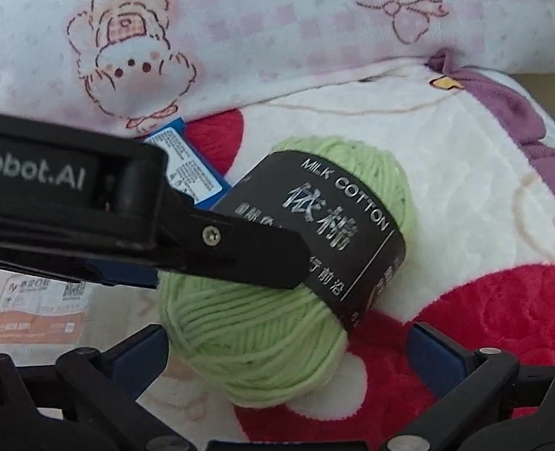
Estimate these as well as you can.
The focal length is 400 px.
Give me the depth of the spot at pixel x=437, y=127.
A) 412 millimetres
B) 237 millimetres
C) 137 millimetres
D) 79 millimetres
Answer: B
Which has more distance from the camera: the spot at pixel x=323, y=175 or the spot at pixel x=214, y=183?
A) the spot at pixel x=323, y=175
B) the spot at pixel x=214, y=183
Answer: B
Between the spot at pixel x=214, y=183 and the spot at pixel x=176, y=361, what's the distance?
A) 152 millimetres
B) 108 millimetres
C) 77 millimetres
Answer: B
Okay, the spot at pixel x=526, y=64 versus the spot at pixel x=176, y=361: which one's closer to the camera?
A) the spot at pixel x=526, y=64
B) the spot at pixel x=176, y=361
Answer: B
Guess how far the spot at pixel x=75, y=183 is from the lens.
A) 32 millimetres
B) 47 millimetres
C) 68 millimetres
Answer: C
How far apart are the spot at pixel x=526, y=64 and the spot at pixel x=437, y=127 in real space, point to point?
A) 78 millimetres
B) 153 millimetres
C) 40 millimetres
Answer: B
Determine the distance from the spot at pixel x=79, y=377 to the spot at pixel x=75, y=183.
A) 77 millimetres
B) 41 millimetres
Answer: B
